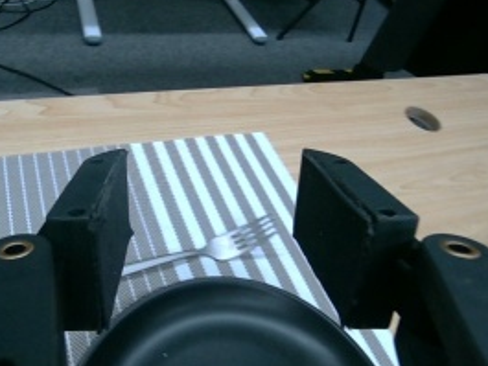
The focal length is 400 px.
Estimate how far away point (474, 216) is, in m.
0.42
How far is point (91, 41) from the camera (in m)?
1.63
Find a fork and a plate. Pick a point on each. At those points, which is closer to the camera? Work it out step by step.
Fork: at (236, 241), depth: about 34.1 cm
Plate: at (220, 348), depth: about 27.5 cm
Compare the depths: 27.5 < 34.1
Answer: plate
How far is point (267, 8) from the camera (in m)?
2.16
